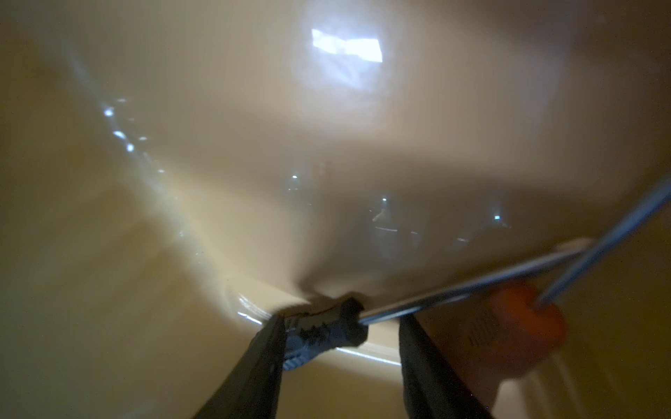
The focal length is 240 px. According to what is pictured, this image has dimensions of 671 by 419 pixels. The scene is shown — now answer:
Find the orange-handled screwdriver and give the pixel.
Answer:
(508, 326)

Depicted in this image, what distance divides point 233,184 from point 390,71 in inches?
2.16

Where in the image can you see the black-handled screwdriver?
[327, 332]

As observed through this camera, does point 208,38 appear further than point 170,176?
No

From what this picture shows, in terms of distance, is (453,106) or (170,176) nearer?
(453,106)

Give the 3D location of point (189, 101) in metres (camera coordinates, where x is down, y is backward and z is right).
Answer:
(-0.025, -0.061, -0.037)

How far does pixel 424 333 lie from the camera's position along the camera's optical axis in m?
0.08

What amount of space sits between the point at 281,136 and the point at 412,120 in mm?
33

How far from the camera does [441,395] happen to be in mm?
62

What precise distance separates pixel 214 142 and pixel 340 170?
0.04m

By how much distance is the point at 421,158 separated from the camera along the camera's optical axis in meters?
0.06

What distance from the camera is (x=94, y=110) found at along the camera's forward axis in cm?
6.3

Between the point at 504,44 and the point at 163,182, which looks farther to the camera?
the point at 163,182

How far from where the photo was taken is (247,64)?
0.175 feet

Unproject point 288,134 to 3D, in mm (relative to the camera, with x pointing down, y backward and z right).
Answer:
(-17, -61, -12)

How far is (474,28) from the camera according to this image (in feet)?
0.15

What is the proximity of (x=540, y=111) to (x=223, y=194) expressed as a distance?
8.8 cm

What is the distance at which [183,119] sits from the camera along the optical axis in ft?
0.21

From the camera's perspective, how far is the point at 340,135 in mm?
59
